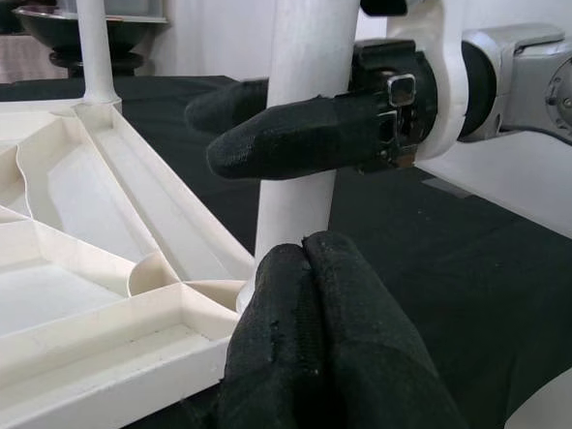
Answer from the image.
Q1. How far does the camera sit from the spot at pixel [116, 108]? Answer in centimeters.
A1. Looks like 56 cm.

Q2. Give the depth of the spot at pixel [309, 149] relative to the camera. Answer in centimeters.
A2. It's about 14 cm away.

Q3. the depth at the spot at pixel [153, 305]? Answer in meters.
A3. 0.21 m or so.

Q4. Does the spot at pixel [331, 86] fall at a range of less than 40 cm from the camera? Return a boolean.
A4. true

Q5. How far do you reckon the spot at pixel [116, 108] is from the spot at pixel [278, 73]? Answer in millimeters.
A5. Roughly 482 mm.

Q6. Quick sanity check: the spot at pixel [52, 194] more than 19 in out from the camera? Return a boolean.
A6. false

